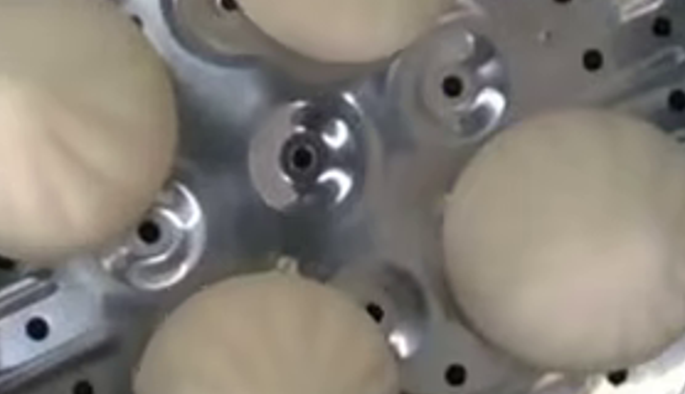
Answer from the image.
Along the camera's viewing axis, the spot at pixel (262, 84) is 24.4 centimetres out.
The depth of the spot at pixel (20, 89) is 18.8 centimetres.
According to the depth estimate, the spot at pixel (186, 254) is 23.9 centimetres from the camera.
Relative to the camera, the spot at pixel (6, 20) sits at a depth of 19.4 centimetres.
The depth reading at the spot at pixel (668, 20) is 25.3 centimetres.
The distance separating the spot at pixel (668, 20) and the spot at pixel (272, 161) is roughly 12.3 centimetres.
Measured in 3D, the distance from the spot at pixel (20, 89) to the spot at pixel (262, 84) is 7.7 centimetres.
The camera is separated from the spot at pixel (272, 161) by 24.3 centimetres.
